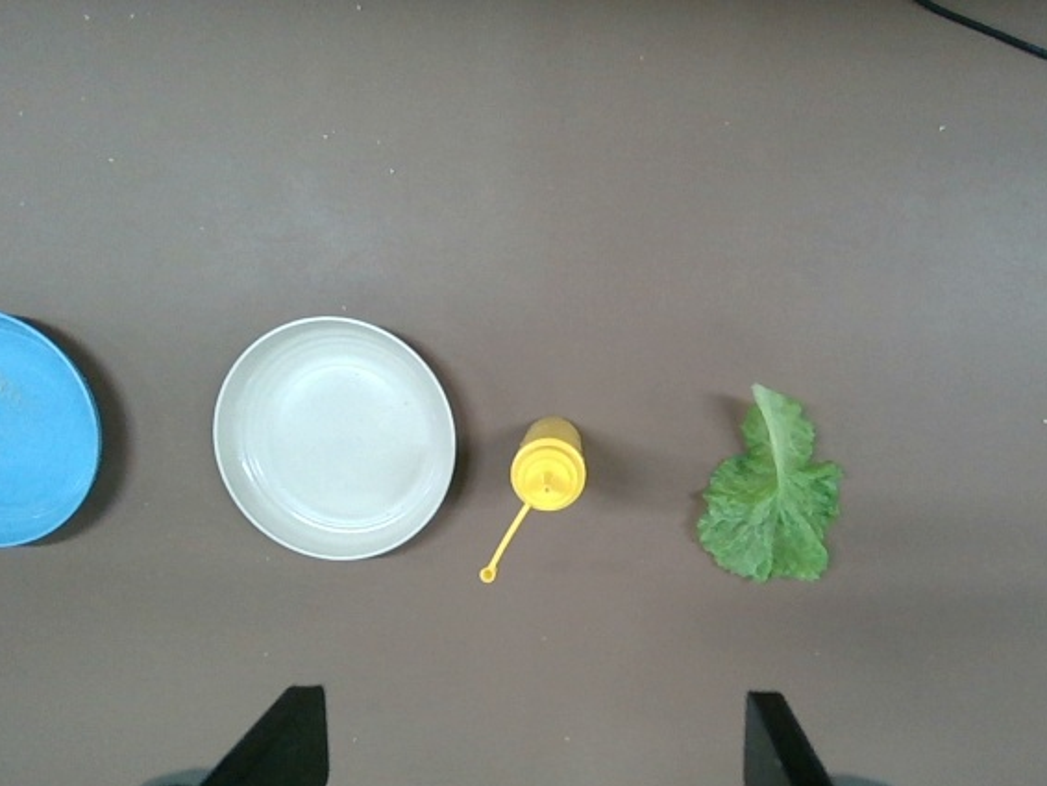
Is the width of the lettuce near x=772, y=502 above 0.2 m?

no

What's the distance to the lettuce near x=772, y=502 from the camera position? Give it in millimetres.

About 577 mm from the camera.

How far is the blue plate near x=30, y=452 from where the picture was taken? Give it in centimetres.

The blue plate near x=30, y=452 sits about 59.9 cm away.

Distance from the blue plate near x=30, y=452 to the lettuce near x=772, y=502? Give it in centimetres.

About 62.1 cm.

